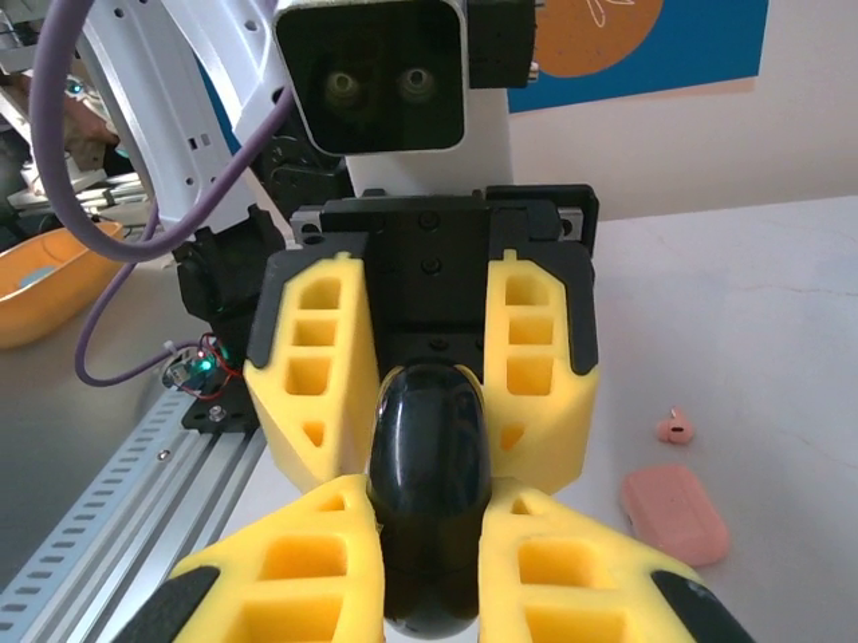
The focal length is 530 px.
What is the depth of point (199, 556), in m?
0.066
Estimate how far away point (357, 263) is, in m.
0.145
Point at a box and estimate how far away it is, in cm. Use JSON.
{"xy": [673, 515], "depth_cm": 28.0}
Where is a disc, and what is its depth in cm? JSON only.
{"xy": [429, 497], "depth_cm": 7.6}
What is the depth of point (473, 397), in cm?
9.0
